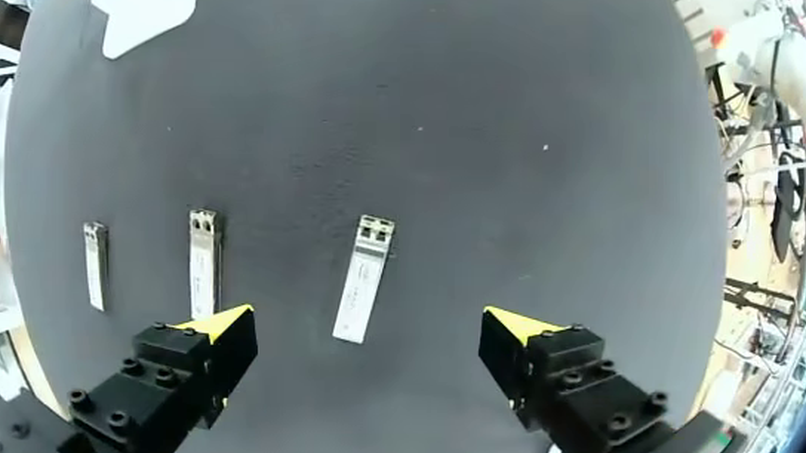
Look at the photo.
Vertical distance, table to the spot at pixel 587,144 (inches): 0
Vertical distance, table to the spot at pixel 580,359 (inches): 3
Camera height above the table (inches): 5
